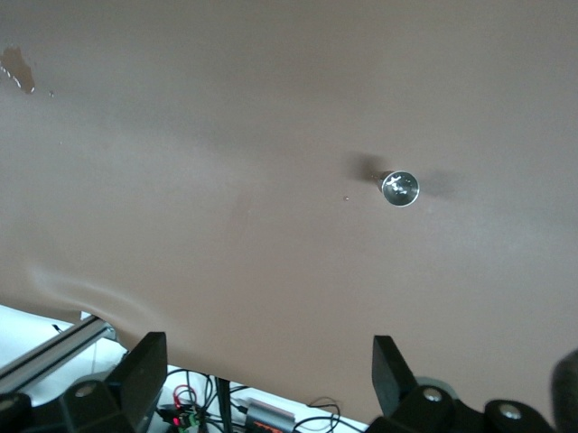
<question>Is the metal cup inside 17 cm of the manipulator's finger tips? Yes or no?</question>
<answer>No.</answer>
